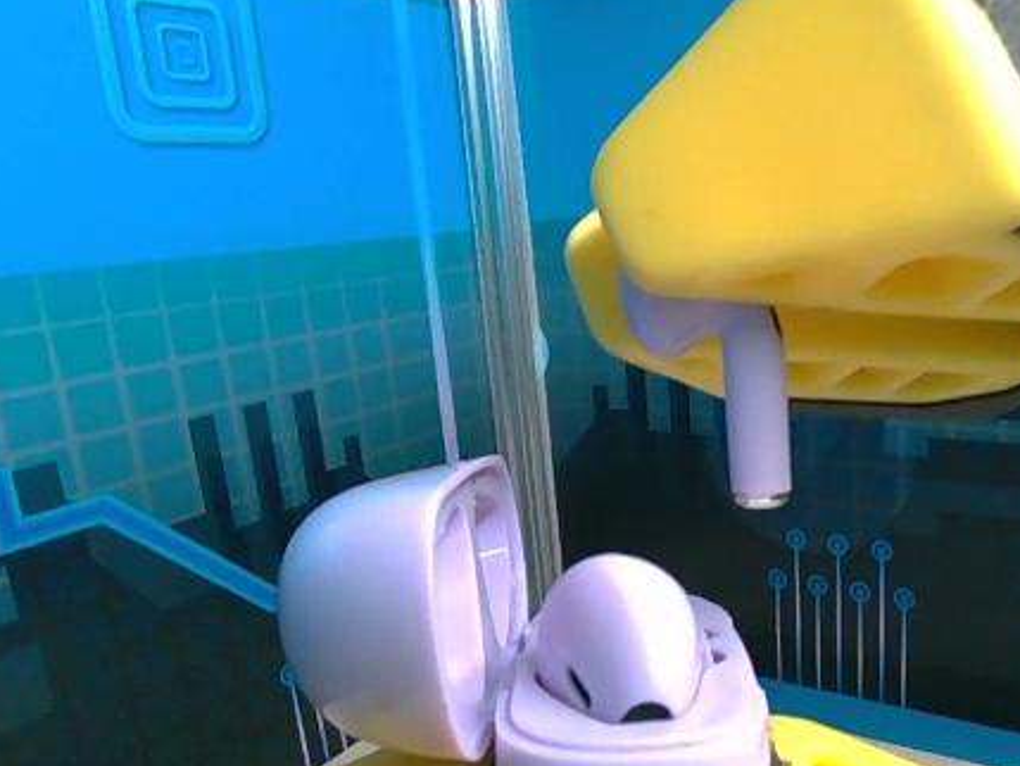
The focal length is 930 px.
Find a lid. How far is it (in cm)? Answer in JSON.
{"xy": [403, 576], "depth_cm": 6.5}
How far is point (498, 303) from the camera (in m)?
0.86
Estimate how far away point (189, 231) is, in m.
0.62
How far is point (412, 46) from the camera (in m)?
0.77
